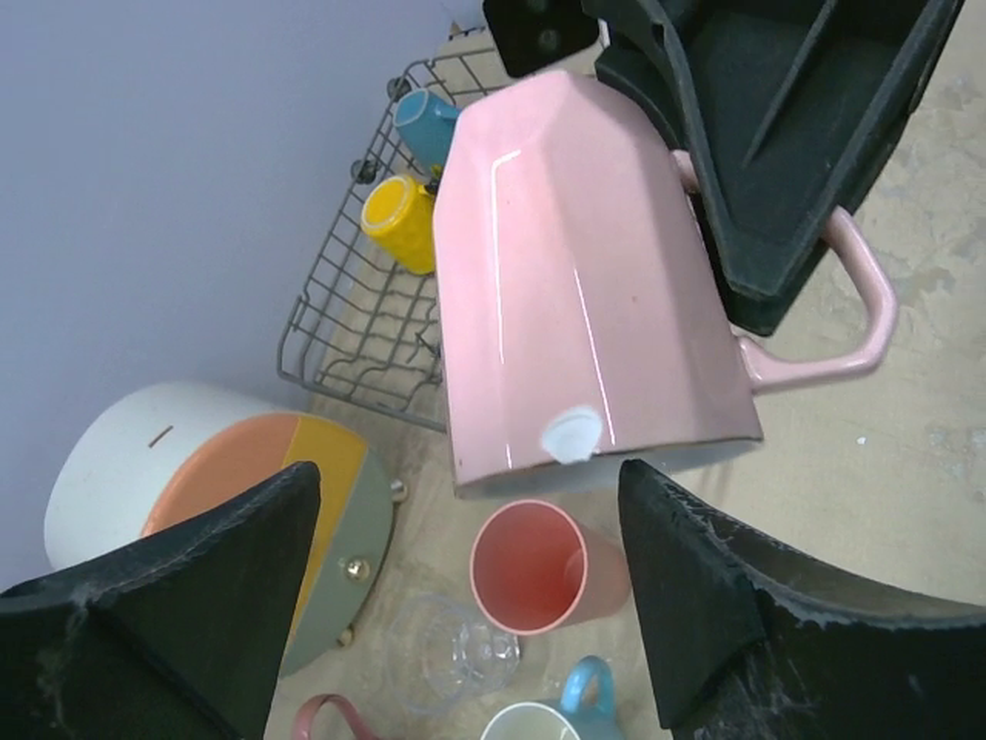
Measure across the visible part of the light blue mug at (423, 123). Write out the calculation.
True size ≈ 7.3 cm
Edge pixels: (414, 157), (432, 93)
Size in the image = √((432 - 414)² + (157 - 93)²) = 66 px
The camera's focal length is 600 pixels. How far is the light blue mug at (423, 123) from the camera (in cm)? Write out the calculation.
Distance = focal length × true size / size in the image = 600 × 7.3 / 66 = 66.4 cm
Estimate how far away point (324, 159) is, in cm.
73.4
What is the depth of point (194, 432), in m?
0.46
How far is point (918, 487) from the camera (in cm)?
41.0
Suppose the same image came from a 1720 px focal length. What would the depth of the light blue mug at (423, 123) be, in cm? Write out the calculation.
Distance = focal length × true size / size in the image = 1720 × 7.3 / 66 = 190.2 cm
